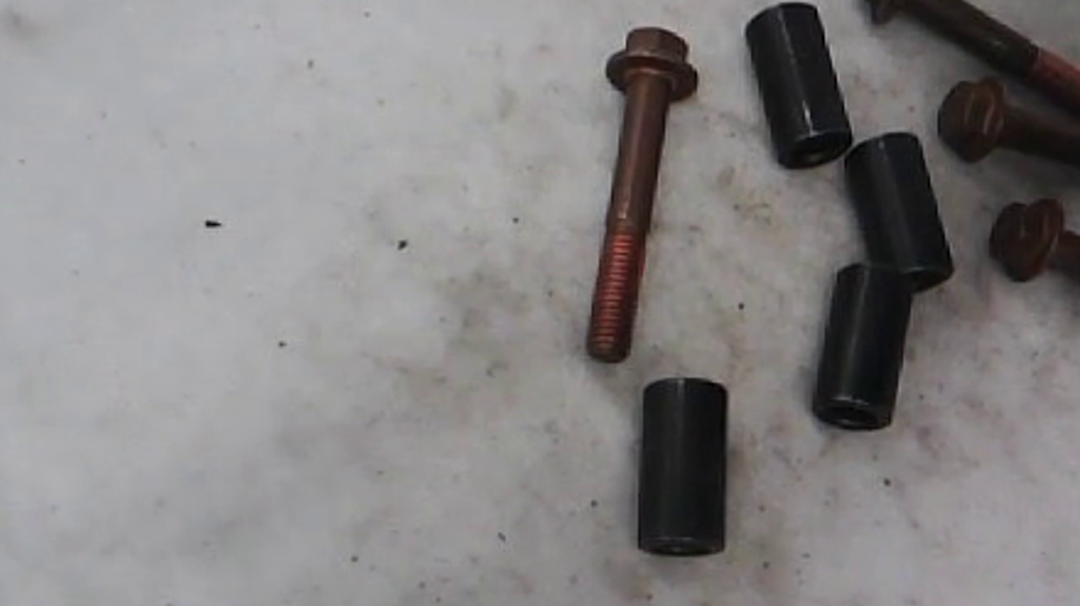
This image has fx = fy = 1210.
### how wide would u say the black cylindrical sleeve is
0.7 inches.

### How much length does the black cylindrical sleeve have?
1.4 inches.

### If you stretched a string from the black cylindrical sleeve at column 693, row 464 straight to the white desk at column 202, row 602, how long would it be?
3.7 inches.

